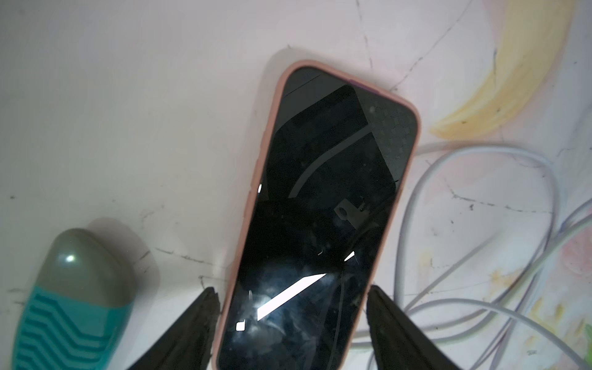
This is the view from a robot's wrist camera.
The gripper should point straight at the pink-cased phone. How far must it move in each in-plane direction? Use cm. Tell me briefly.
Shift 2.4 cm right and 8.4 cm up.

